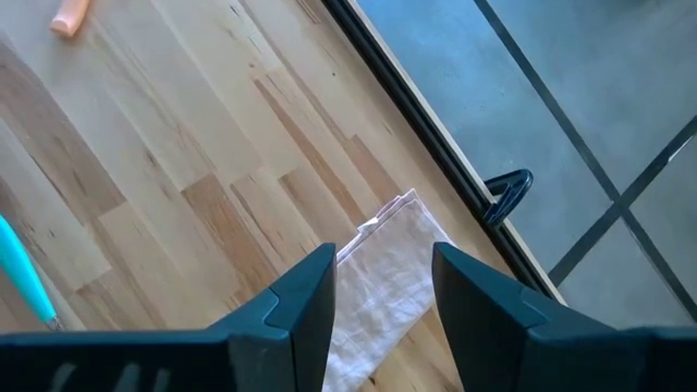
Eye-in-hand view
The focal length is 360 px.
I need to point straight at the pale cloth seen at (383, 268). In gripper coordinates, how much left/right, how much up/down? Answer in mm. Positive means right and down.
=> 22, 165
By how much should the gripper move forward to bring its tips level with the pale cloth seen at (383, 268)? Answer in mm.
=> 260
